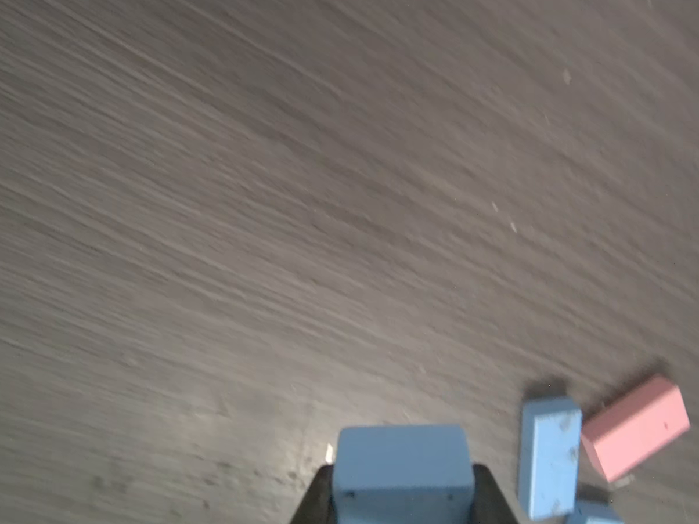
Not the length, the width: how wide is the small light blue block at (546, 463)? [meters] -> 0.032 meters.
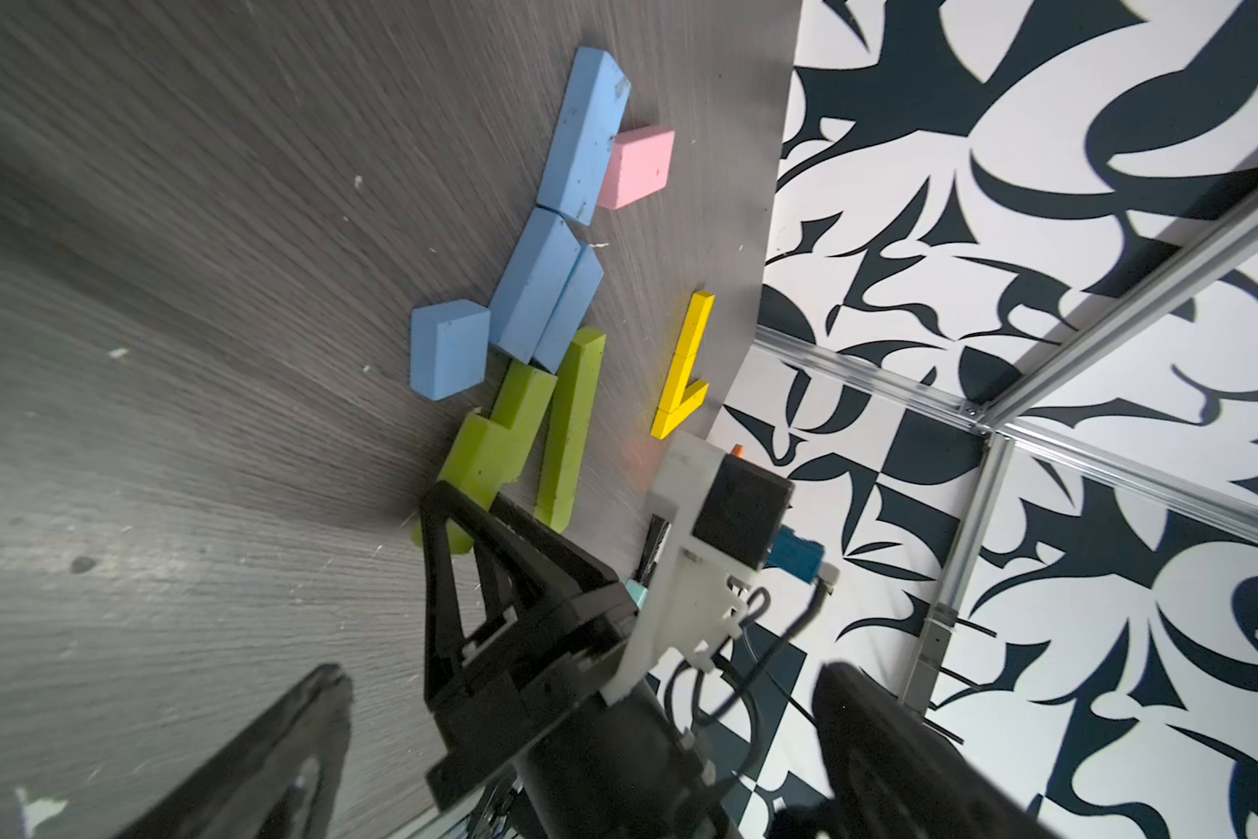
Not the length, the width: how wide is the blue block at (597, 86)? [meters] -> 0.027 meters.
